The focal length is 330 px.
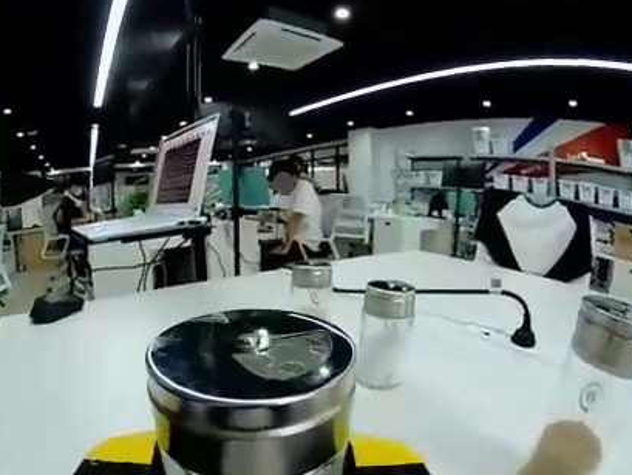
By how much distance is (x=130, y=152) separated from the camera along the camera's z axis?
460.1 centimetres

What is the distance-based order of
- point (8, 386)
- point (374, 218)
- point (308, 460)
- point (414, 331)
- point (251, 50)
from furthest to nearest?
point (374, 218)
point (251, 50)
point (414, 331)
point (8, 386)
point (308, 460)

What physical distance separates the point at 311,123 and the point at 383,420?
19.810 feet

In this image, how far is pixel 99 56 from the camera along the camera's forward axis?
8.063ft

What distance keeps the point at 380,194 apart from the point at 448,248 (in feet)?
8.03

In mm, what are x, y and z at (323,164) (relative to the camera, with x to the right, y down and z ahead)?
(176, -1388, 6140)

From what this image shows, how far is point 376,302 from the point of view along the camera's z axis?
257 millimetres

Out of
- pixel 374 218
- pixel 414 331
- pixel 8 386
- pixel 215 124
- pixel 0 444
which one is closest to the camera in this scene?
pixel 0 444

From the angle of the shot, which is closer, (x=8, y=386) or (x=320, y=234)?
(x=8, y=386)

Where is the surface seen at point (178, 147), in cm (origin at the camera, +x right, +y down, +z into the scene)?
(-34.7, -24.7, 78.1)

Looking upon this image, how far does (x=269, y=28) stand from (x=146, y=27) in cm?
112.0

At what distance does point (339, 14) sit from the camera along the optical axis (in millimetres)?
2341

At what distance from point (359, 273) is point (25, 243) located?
498.0cm

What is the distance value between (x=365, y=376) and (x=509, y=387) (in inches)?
5.88

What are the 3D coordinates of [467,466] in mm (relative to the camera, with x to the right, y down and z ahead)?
(108, 139, 157)

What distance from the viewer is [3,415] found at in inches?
5.46

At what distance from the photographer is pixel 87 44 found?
2.19 metres

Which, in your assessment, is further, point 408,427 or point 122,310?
point 122,310

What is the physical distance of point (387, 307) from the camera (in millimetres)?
252

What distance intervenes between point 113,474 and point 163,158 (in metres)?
0.93

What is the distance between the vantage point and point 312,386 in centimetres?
6.0

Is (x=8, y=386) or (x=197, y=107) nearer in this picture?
(x=8, y=386)

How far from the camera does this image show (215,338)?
0.249ft
